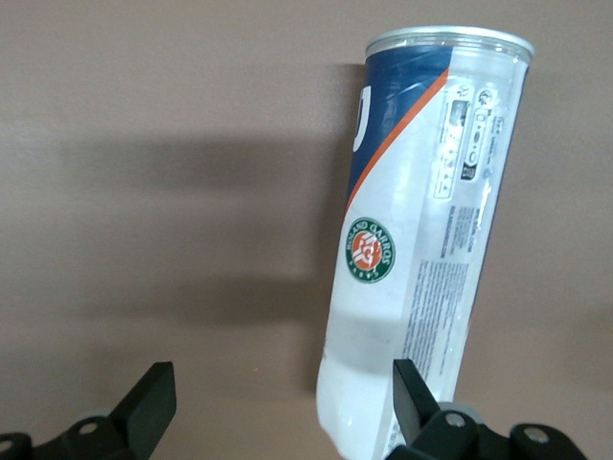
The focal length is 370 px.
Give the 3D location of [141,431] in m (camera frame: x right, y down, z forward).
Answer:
(-0.054, 0.064, 0.118)

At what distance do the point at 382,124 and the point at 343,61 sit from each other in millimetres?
75

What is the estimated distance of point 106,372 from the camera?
25.2cm

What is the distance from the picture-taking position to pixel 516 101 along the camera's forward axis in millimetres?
153

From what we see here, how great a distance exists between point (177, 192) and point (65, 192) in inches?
2.75

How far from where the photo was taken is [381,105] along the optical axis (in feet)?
0.503

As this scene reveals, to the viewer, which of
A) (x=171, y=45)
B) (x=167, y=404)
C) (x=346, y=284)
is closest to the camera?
(x=167, y=404)

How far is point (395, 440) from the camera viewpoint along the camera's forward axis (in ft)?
0.581

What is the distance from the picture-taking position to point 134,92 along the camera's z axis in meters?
0.213

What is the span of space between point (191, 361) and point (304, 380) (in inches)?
3.06

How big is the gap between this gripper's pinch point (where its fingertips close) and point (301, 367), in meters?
0.091

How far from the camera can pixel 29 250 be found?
23.4cm

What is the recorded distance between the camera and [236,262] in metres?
0.234

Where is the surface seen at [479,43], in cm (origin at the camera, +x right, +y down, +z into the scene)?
(6.5, -7.1, 13.9)

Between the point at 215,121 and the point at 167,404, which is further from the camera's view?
the point at 215,121

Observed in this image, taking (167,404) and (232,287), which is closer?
(167,404)

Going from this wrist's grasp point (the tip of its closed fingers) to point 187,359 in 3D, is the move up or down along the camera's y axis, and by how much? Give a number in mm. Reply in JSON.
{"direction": "down", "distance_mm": 27}

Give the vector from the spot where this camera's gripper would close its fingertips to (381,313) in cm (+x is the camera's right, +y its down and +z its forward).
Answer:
(4.3, -2.3, 0.0)

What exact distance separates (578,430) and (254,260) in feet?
0.837

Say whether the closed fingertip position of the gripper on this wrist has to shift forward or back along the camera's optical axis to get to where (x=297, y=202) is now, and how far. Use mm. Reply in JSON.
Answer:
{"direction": "forward", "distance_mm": 62}

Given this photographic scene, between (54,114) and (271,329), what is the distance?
18.5cm

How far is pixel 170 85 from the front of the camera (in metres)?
0.212

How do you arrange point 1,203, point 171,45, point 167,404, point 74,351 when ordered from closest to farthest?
point 167,404 → point 171,45 → point 1,203 → point 74,351

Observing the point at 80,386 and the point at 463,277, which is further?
the point at 80,386

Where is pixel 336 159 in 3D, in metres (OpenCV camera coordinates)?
(0.016, -0.042, 0.219)

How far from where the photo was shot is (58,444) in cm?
10.0

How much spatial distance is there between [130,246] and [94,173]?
49 millimetres
